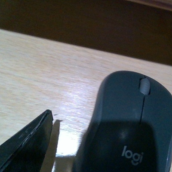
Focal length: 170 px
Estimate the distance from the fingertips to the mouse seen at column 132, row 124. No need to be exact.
1 centimeter
